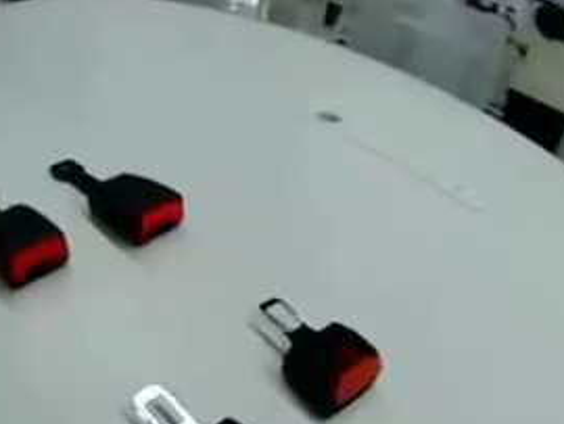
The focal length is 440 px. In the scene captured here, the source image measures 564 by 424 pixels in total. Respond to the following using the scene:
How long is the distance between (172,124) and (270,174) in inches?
6.13

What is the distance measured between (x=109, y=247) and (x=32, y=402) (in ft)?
0.477

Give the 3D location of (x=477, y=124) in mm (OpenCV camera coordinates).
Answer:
(445, -215, 927)

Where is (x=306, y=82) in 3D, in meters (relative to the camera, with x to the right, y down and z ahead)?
(0.053, -0.248, 0.823)

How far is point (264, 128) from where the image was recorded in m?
0.582

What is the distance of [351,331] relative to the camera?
0.271 metres

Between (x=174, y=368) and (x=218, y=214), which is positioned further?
(x=218, y=214)

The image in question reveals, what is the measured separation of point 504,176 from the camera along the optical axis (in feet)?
2.266

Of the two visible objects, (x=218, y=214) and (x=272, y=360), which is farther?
(x=218, y=214)

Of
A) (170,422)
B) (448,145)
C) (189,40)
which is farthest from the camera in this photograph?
(189,40)

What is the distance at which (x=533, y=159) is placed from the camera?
2.819 ft

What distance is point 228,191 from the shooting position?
1.401 feet

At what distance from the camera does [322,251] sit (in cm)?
37.8

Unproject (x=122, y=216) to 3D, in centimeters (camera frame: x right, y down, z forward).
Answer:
(-12.1, 0.1, 32.4)

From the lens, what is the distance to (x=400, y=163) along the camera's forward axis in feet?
1.930

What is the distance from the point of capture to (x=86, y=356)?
237mm

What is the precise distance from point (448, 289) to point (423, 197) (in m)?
0.164

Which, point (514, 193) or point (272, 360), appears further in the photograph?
point (514, 193)

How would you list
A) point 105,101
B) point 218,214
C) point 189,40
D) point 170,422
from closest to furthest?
point 170,422 < point 218,214 < point 105,101 < point 189,40

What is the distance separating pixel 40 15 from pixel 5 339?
1347 mm

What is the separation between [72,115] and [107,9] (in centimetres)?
101.1

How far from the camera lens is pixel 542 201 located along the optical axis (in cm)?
66.1

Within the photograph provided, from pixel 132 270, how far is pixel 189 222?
0.254ft
